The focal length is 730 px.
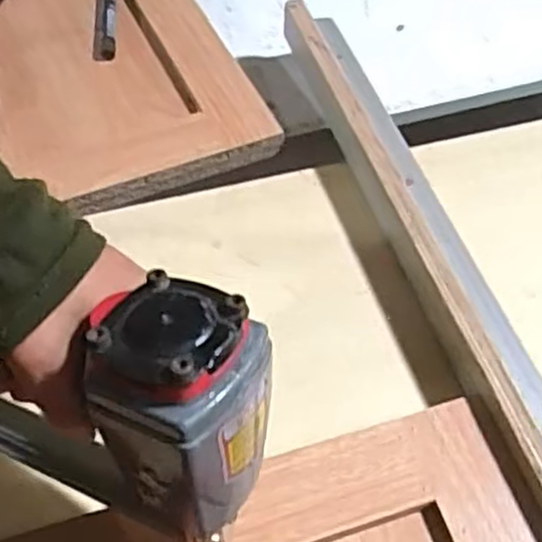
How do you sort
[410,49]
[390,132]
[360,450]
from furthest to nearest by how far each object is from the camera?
[410,49], [390,132], [360,450]

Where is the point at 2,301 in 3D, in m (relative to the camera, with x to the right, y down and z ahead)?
(-0.100, 0.011, 0.285)

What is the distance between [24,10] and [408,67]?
0.386 metres

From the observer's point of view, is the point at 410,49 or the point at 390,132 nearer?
the point at 390,132

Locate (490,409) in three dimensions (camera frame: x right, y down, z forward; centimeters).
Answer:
(13.4, 8.4, 43.6)

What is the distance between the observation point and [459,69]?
0.715 m

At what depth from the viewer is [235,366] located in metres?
0.280

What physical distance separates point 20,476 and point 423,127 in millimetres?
466

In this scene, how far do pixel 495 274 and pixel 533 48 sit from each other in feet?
1.079

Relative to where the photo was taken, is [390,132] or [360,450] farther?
[390,132]

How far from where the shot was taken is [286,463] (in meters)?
0.426

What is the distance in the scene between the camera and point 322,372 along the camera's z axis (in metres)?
0.495

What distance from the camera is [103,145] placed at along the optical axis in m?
0.625

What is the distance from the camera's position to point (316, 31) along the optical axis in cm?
64.7

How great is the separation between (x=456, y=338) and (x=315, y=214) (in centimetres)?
15.9

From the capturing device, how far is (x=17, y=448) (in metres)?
0.418

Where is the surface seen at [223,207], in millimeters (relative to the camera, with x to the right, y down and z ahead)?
(-35, -49, 571)

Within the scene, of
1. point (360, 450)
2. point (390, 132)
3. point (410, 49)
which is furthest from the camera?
point (410, 49)

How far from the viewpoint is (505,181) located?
0.582 metres

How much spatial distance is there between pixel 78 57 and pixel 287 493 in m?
0.473

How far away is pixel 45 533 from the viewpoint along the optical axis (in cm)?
40.5

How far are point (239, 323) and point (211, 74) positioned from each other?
1.483 feet
